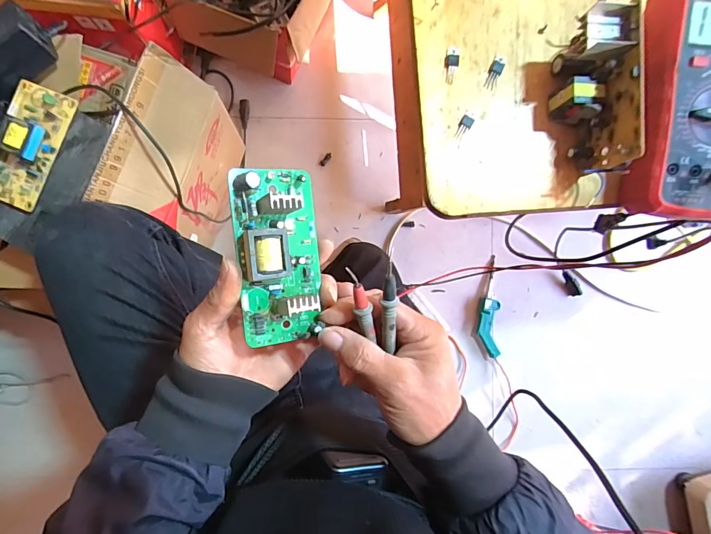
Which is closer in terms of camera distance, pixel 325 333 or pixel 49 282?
pixel 325 333

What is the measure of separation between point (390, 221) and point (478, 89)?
21.43 inches

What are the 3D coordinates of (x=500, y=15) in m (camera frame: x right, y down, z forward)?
(0.124, -0.217, 0.360)

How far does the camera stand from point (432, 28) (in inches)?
13.93

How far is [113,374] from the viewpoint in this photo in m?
0.418

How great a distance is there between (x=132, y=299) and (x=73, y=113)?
261mm

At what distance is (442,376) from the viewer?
0.288 m

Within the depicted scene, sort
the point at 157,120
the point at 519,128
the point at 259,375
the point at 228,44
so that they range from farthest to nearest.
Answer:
the point at 228,44 → the point at 157,120 → the point at 519,128 → the point at 259,375

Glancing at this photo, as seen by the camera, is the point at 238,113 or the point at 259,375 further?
the point at 238,113

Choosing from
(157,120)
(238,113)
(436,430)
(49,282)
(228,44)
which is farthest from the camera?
(238,113)

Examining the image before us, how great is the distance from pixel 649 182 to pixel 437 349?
8.56 inches

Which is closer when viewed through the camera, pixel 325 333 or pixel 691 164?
pixel 325 333

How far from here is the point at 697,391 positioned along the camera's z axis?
0.933 metres

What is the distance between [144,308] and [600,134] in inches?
18.43

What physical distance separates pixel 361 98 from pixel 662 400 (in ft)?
3.143

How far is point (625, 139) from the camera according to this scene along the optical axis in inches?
12.40

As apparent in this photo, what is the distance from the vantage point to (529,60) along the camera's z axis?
1.182ft

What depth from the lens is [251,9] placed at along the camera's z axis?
0.795m

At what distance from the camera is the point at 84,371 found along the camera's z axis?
42.4 centimetres

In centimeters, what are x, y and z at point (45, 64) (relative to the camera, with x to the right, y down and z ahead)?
(-43.4, -28.4, 54.1)

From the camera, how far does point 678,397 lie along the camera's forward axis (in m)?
0.944

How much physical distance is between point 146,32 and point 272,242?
0.658m

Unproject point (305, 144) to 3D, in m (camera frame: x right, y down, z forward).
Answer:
(-0.113, -0.270, 0.885)
